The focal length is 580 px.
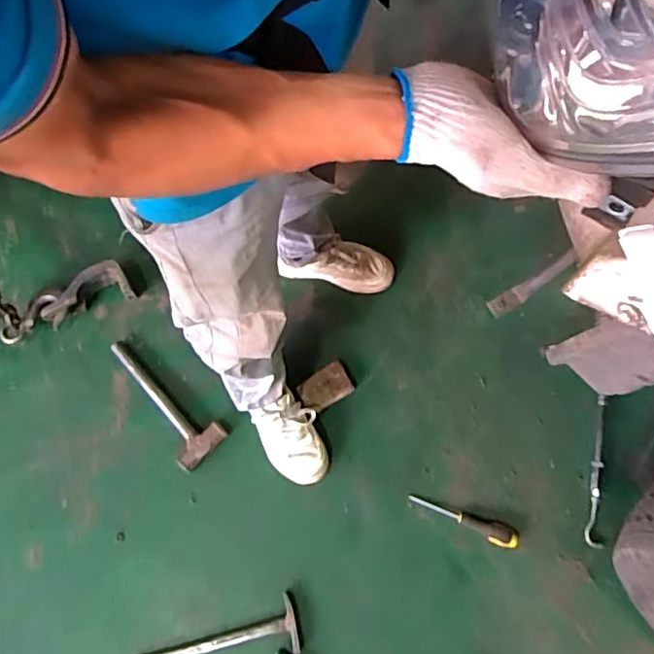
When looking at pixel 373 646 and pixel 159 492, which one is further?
pixel 159 492

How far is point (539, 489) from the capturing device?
1.143m

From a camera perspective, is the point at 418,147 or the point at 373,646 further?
the point at 373,646

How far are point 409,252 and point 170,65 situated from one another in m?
1.027

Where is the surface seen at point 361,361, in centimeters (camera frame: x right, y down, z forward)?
(7.3, 6.9, 124.7)

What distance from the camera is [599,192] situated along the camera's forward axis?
353 mm

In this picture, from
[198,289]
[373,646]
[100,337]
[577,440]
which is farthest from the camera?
[100,337]

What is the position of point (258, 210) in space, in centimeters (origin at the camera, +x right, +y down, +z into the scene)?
(-6.7, -11.5, 55.9)

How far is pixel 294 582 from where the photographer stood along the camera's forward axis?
1.095 meters

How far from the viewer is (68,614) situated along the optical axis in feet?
3.520

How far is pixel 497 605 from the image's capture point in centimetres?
107.3

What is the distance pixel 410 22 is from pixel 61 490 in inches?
58.71

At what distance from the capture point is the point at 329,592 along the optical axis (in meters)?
1.088

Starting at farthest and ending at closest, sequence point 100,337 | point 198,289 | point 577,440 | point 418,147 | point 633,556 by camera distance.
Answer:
1. point 100,337
2. point 577,440
3. point 633,556
4. point 198,289
5. point 418,147

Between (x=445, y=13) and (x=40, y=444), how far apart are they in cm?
154.5

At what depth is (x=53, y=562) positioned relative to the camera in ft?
3.652

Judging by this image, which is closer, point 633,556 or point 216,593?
point 633,556

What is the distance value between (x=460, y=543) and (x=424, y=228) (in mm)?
681

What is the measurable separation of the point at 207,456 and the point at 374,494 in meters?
0.342

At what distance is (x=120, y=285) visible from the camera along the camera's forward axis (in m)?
1.266

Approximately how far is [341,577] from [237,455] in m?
0.304

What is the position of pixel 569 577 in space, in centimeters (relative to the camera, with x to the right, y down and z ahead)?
(44.1, 45.3, 108.9)

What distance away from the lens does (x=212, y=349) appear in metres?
0.861
